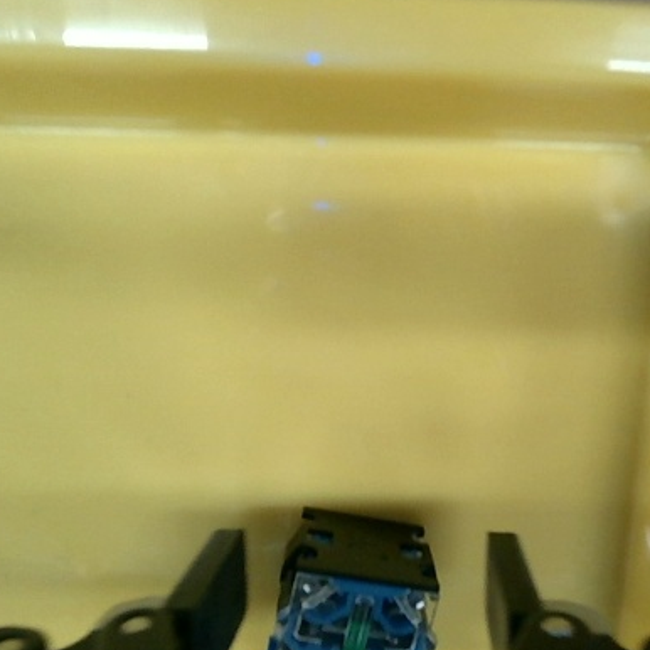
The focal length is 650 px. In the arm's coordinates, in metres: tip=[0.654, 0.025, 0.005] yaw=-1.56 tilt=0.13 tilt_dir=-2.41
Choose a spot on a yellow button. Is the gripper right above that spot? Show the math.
Yellow button: pixel (356, 622)
Where the gripper would land: (370, 564)
Offset right in the picture ≈ -0.004 m
Offset up in the picture ≈ -0.001 m
Picture right, in the arm's axes = (cos(yaw), sin(yaw)) = (cos(-1.56), sin(-1.56)) = (0.011, -1.000)
Picture up, in the arm's axes = (-sin(yaw), cos(yaw)) = (1.000, 0.011)
Move = offset right × picture right + offset up × picture up = -0.004 × (0.011, -1.000) + (-0.001) × (1.000, 0.011) = (-0.001, 0.004) m
New position = tip + move = (0.654, 0.025) + (-0.001, 0.004) = (0.653, 0.029) m
Length of the move = √((-0.001)² + 0.004²) = 0.004 m
Lined up (within 0.02 m)? 0.004 < 0.02, so yes
